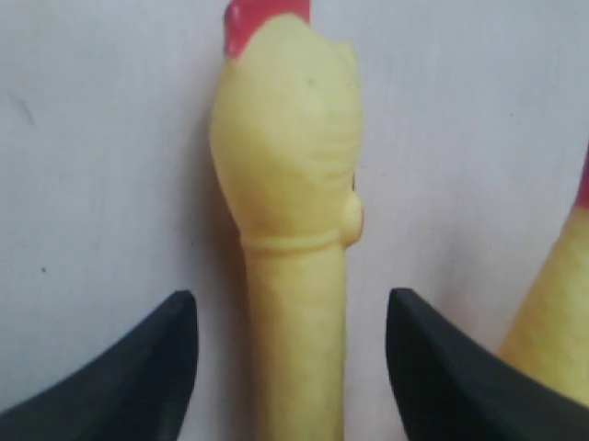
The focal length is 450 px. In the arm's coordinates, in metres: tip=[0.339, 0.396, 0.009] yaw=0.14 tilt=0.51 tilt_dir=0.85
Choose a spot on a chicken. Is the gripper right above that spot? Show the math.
Chicken: pixel (287, 119)
Where the gripper would land: (290, 321)
Gap right in the image: about -0.015 m
Gap up in the image: about 0.049 m
Image right, in the arm's axes = (cos(yaw), sin(yaw)) = (cos(0.14), sin(0.14)) = (0.990, 0.140)
Image up, in the arm's axes = (-sin(yaw), cos(yaw)) = (-0.140, 0.990)
Move = gap right * image right + gap up * image up = -0.015 * (0.990, 0.140) + 0.049 * (-0.140, 0.990) = (-0.022, 0.046) m
Target = tip + move = (0.339, 0.396) + (-0.022, 0.046) = (0.317, 0.442) m
Length of the move = sqrt((-0.022)^2 + 0.046^2) = 0.051 m
Lined up (within 0.02 m)? 0.051 >= 0.02, so no
